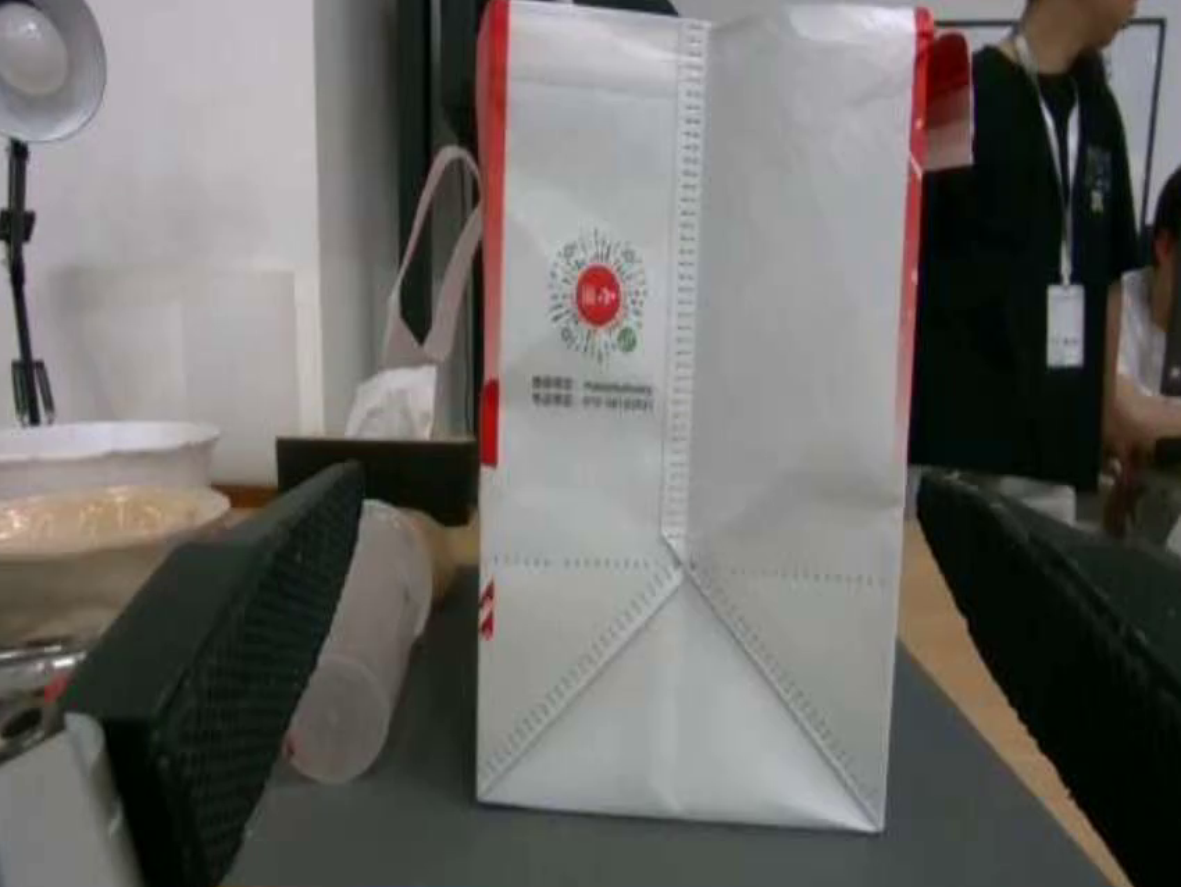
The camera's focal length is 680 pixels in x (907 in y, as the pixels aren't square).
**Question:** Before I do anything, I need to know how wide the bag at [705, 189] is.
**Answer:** About 7.1 inches across.

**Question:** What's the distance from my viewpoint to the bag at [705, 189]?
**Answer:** The camera is 11.4 inches from the bag at [705, 189].

